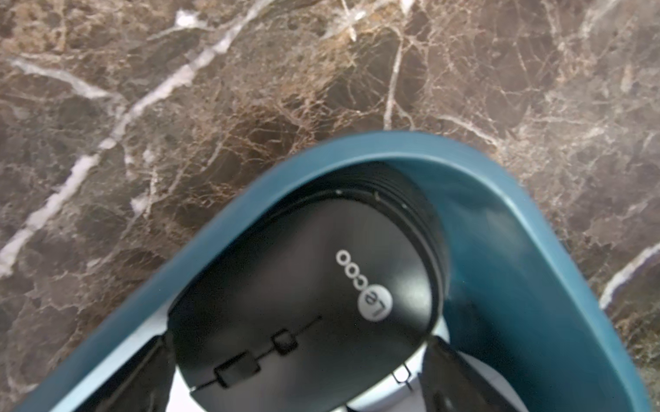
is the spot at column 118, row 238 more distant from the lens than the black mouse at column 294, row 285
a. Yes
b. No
a

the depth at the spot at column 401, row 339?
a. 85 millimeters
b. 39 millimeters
a

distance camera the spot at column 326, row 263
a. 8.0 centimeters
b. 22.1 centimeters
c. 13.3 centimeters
a

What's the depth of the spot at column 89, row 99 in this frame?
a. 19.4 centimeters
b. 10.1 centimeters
b

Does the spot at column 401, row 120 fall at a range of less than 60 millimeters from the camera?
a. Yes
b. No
b

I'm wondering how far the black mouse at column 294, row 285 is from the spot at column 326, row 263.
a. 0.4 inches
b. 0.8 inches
a

